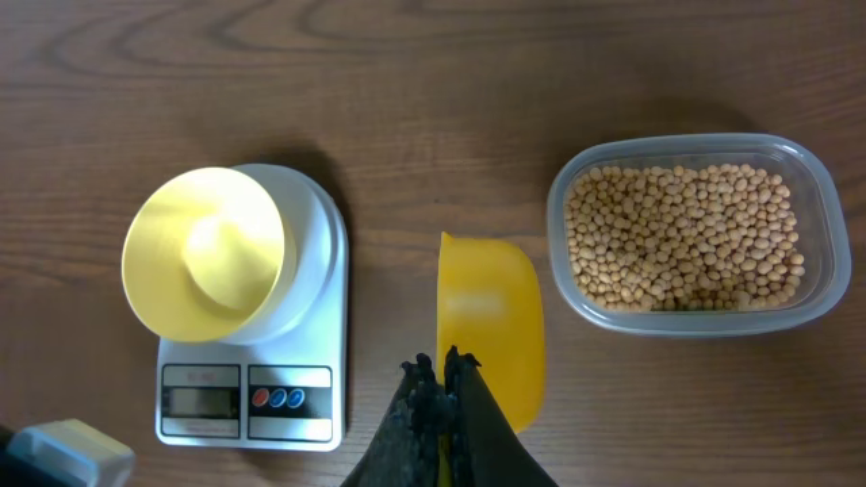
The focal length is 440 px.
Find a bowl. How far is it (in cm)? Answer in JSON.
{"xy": [774, 154], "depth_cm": 26.4}
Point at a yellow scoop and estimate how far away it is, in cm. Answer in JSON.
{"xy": [489, 303], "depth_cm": 11.7}
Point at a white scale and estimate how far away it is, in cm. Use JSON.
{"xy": [248, 397], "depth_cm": 33.1}
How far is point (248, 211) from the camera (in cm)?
32.9
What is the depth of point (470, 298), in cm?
11.8
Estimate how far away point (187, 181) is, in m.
0.302
